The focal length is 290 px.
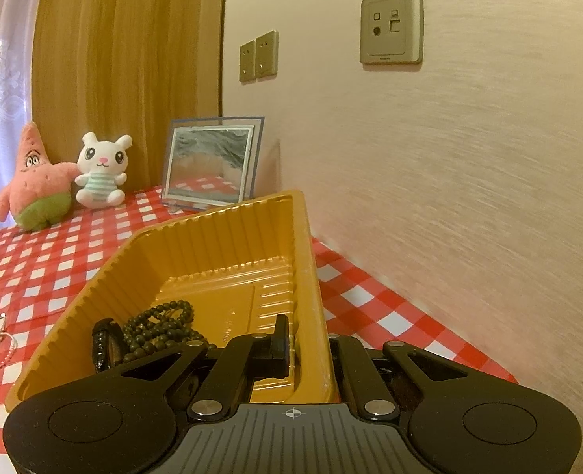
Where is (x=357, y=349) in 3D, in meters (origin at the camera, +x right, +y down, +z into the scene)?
(0.020, 0.034, 0.084)

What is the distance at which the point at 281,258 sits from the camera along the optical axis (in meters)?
0.286

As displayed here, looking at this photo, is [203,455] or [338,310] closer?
[203,455]

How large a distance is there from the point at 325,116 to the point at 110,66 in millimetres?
549

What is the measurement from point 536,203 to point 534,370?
0.140 meters

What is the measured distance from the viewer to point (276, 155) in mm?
504

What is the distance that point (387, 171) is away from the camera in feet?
0.974

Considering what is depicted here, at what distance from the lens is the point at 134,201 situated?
59.4 centimetres

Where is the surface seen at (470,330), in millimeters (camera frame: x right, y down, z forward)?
(168, 86, 231)

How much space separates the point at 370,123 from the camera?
301 mm

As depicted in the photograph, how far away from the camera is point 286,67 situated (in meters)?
0.418

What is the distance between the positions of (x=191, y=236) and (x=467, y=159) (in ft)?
0.873

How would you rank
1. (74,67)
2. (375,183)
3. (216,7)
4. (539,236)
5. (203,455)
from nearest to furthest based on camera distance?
(203,455) < (539,236) < (375,183) < (74,67) < (216,7)

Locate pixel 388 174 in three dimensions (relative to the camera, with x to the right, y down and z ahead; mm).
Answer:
(102, -67, 296)

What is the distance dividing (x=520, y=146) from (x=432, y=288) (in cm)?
16.2

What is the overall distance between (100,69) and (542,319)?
0.861 metres

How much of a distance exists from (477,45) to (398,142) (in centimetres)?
13.2

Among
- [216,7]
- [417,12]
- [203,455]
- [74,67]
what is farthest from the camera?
[216,7]

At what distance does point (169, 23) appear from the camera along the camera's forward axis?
1.761ft

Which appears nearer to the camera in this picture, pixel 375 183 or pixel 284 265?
pixel 284 265

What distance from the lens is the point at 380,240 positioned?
1.072 ft

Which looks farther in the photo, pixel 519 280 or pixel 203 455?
pixel 519 280

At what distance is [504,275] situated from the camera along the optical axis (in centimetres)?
19.7
